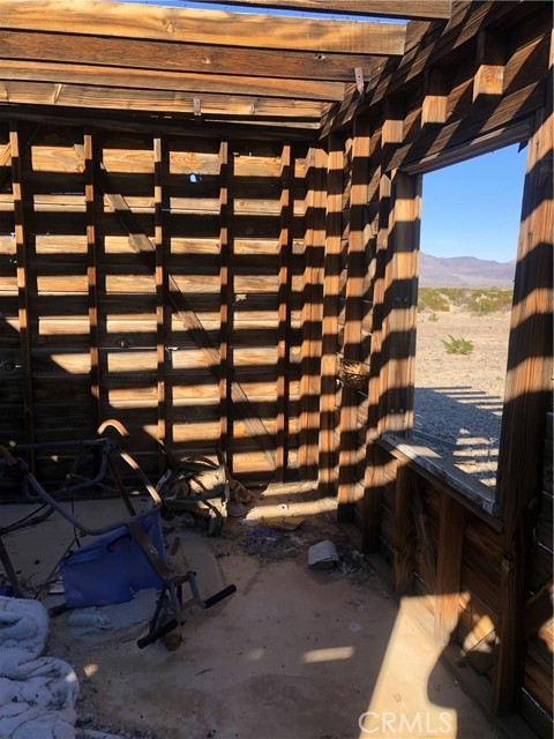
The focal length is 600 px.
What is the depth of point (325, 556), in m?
2.936
